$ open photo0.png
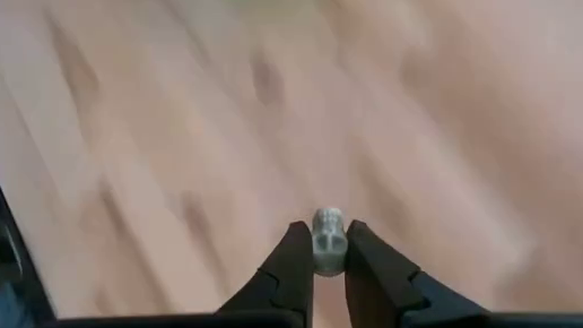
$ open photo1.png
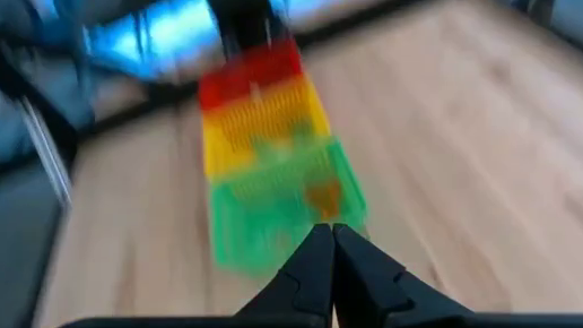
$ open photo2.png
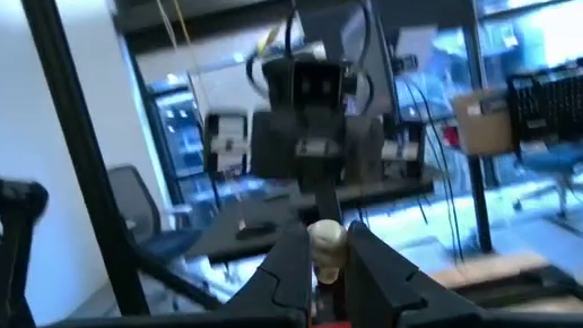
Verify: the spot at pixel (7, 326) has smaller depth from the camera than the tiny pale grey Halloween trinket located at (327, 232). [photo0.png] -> No
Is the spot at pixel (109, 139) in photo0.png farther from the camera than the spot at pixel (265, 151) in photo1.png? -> No
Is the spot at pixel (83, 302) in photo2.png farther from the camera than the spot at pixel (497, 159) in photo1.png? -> Yes
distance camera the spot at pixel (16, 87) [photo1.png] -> 0.556 meters
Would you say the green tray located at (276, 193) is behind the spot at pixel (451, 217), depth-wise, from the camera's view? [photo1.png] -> Yes
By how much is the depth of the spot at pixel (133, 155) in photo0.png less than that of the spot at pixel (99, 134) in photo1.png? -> 0.351 meters
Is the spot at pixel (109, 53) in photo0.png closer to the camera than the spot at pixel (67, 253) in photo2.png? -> Yes
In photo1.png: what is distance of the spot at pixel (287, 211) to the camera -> 0.416 meters
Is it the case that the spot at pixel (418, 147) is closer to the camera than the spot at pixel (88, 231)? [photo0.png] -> Yes
